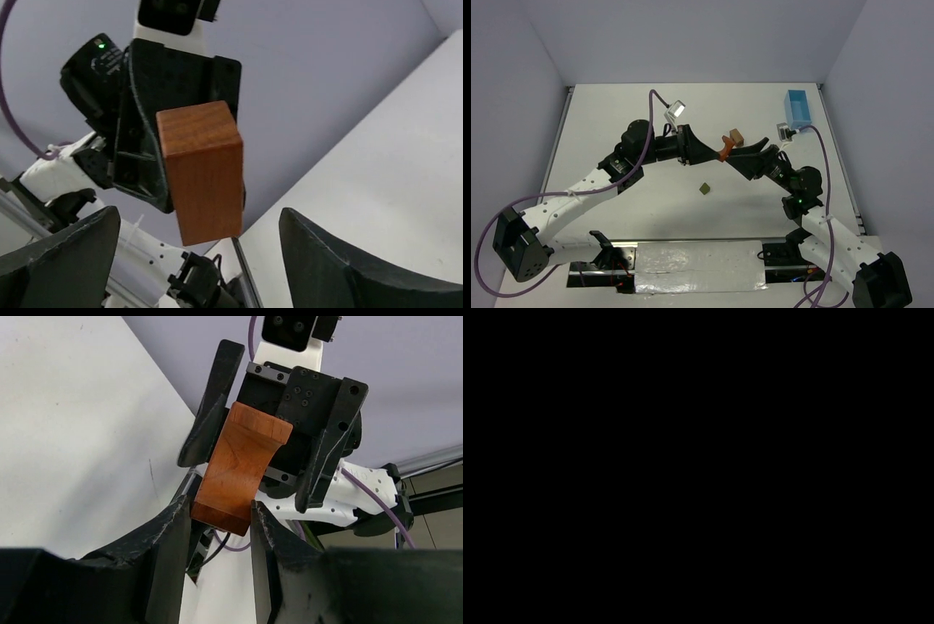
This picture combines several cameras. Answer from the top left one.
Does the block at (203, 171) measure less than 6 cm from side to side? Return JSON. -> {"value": true}
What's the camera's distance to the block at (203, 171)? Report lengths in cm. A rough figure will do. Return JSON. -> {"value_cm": 13}
